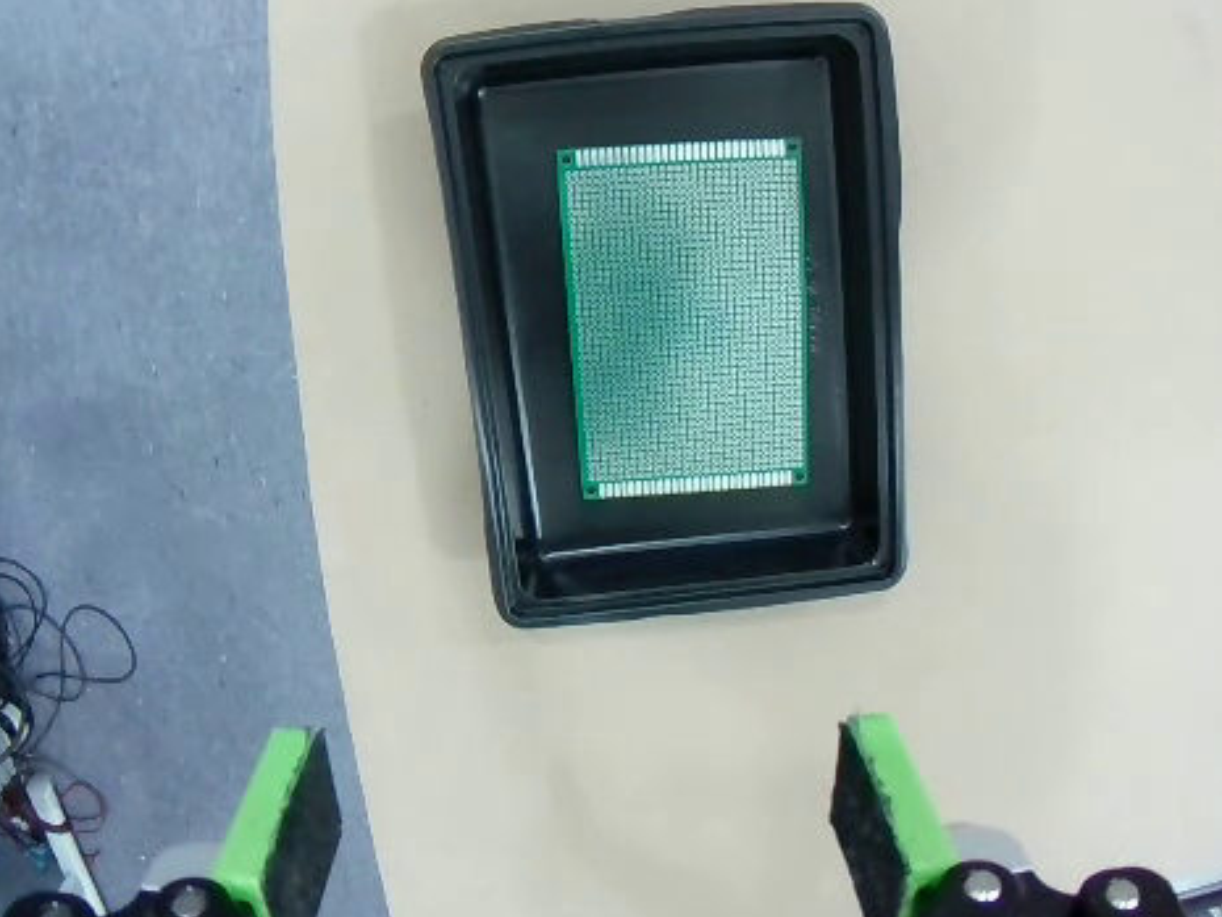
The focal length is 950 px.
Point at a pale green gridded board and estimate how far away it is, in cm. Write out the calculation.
Location: (689, 324)
Endpoints: (678, 142), (698, 491)
Size in the image = √((698 − 678)² + (491 − 142)²) = 350 px
True size ≈ 11.9 cm
Distance from the camera = focal length × true size / size in the image = 950 × 11.9 / 350 = 32.3 cm
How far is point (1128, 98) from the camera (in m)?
0.284
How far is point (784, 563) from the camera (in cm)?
31.8
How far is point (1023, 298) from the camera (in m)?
0.308
